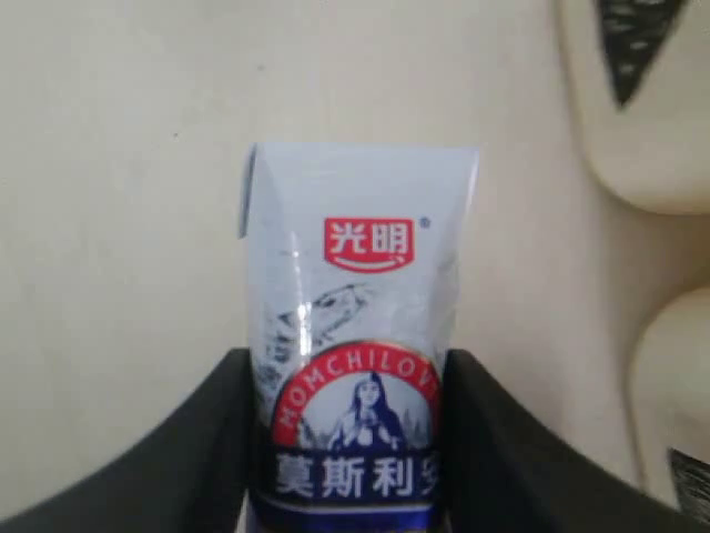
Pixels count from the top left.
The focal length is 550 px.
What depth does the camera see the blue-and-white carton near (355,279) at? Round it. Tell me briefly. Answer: Estimated at 10 centimetres.
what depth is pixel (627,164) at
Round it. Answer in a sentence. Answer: It's about 22 centimetres away.
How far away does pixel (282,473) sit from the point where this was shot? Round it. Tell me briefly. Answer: 7 centimetres.
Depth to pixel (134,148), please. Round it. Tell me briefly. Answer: 22 centimetres or so.
